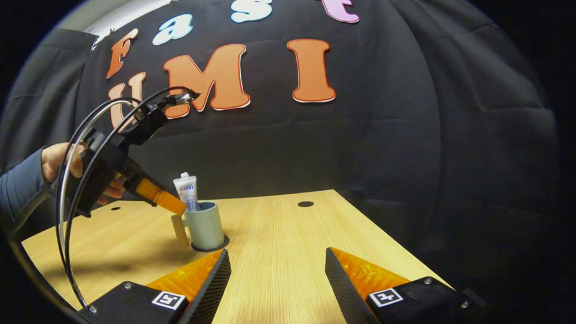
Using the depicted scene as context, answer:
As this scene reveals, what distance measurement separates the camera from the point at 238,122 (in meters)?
0.713

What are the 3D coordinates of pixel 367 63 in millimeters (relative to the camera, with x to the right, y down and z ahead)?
(340, -470, 650)

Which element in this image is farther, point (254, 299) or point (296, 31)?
point (296, 31)

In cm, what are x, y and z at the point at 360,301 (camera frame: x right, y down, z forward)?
(3.8, 7.7, 6.5)

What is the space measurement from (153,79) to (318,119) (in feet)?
2.532

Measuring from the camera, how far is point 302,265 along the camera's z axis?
0.302 meters

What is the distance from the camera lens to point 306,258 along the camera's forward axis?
1.058 ft

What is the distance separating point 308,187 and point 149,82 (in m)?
0.921

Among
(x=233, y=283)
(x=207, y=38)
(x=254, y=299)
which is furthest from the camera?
(x=207, y=38)

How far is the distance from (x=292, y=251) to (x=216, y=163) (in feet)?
1.791

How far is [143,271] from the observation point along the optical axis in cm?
23.2

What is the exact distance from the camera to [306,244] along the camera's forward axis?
37.8cm

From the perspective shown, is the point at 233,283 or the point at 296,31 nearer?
the point at 233,283

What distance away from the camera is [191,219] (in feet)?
1.150

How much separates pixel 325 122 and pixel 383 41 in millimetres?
542

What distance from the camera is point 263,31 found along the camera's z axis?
0.615 meters

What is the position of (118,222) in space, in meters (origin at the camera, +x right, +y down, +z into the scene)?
(-0.635, 0.250, 0.466)

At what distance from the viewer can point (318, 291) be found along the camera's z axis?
0.224 meters

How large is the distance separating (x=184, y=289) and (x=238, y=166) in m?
0.707

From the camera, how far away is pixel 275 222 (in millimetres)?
510

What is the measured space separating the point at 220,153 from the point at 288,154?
0.277 metres

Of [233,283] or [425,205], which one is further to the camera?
[425,205]

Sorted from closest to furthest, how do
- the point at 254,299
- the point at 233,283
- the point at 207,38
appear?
the point at 254,299
the point at 233,283
the point at 207,38
